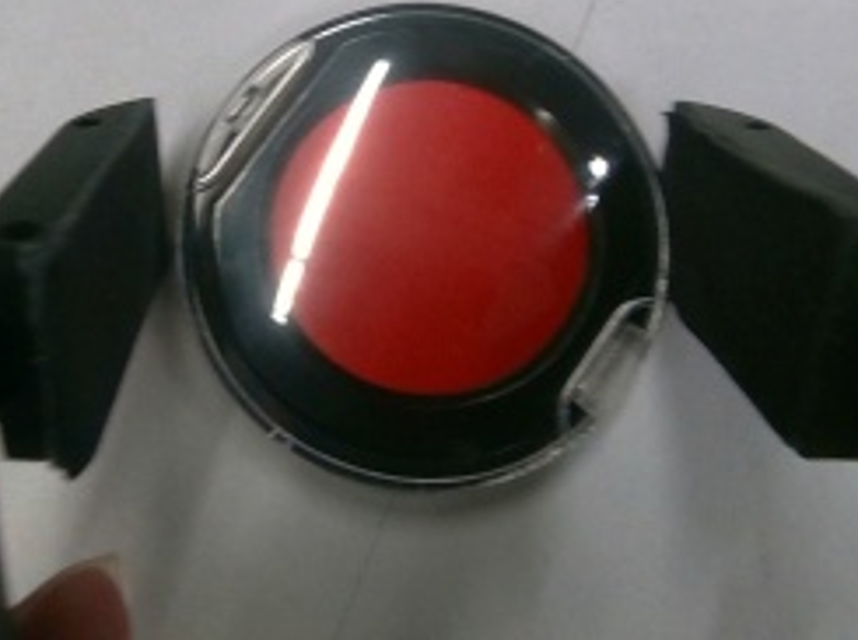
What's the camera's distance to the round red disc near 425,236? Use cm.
9.9 cm.
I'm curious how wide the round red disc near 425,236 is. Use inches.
Somewhere near 1.6 in.
